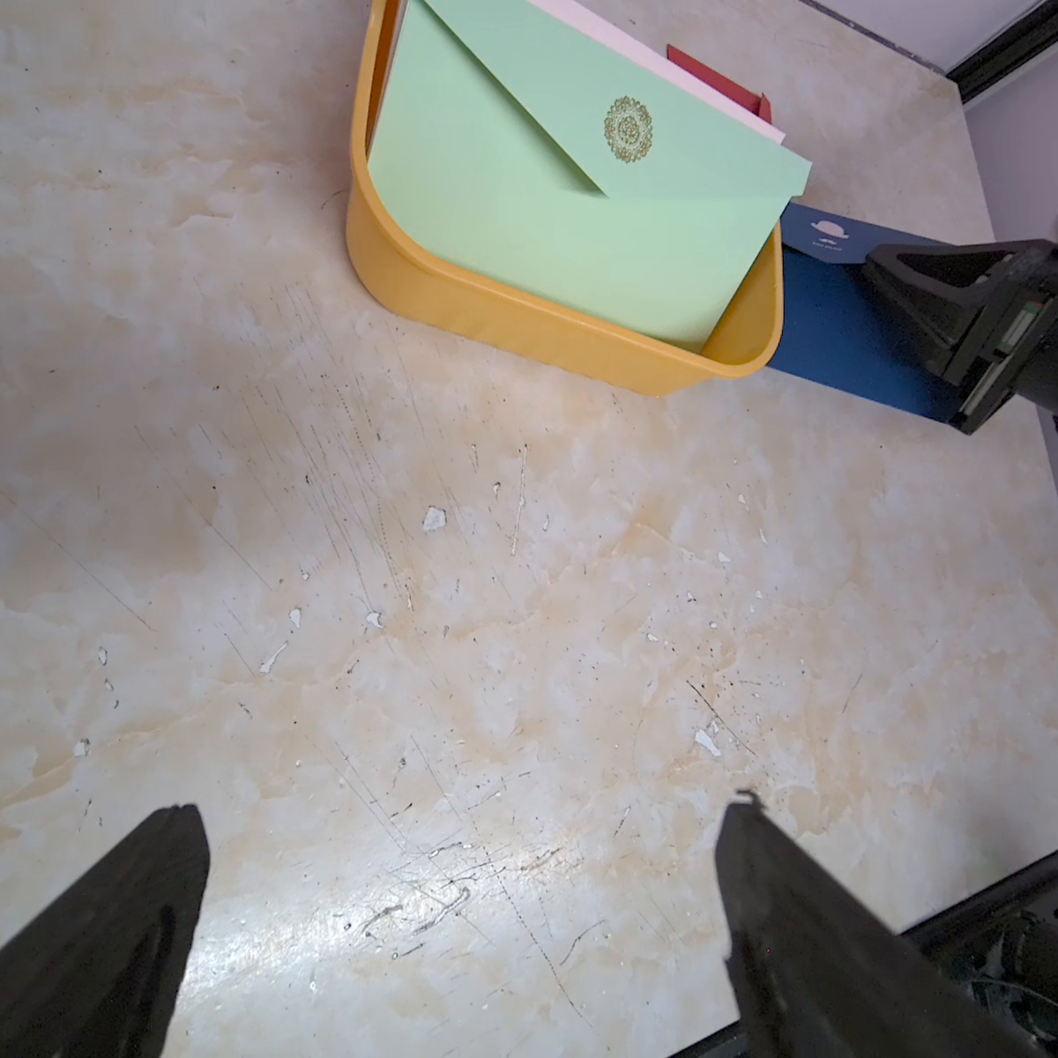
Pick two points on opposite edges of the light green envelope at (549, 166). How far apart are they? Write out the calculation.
Real size ≈ 20.6 cm
Edges: (388, 74), (742, 277)
Apparent size = √((742 − 388)² + (277 − 74)²) = 408 px
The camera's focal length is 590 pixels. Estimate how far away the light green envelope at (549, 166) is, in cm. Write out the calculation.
Distance = focal length × real size / apparent size = 590 × 20.6 / 408 = 29.8 cm
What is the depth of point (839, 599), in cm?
41.6
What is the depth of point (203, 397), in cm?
26.2
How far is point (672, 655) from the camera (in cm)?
34.6
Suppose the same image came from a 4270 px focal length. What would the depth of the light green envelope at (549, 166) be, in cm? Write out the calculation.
Distance = focal length × real size / apparent size = 4270 × 20.6 / 408 = 215.6 cm
